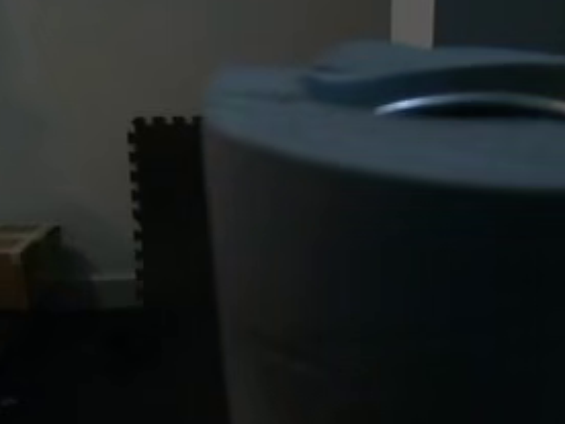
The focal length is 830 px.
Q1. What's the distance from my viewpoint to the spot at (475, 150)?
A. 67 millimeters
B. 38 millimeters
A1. A

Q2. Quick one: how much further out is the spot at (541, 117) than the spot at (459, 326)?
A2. 27 millimeters

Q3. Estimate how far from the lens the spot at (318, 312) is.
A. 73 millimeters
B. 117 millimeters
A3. A

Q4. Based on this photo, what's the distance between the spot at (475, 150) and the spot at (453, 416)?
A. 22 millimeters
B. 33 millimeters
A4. A

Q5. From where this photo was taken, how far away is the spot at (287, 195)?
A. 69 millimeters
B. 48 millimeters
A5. A

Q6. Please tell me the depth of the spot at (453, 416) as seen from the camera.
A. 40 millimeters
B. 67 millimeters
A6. B

